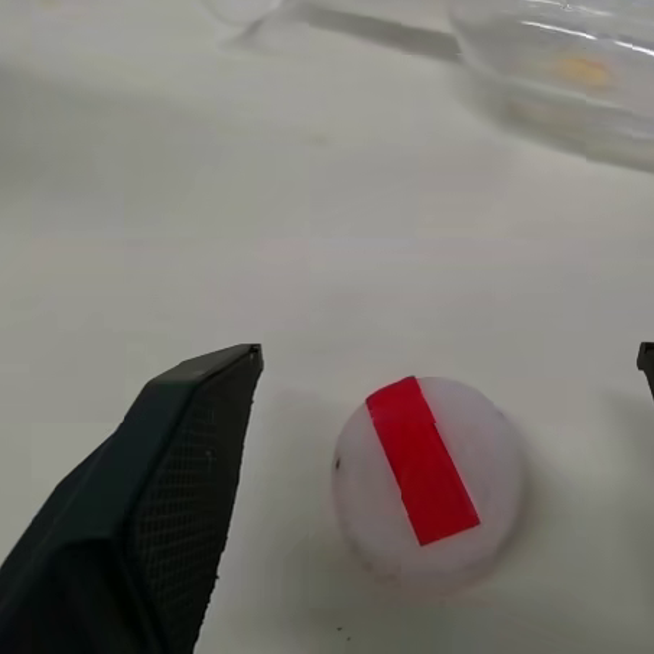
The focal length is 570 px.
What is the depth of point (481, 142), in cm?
18.8
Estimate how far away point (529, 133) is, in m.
0.190
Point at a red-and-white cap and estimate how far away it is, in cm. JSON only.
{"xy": [426, 481], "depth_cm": 9.6}
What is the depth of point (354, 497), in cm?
9.7
